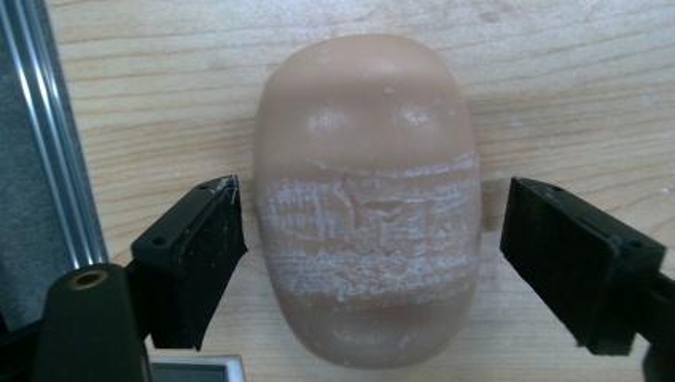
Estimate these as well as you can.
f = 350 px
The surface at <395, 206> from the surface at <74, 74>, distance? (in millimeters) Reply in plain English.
Taking depth into account, the surface at <395, 206> and the surface at <74, 74> are 104 mm apart.
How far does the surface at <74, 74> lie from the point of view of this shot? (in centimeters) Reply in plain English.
In this image, the depth of the surface at <74, 74> is roughly 10.3 cm.
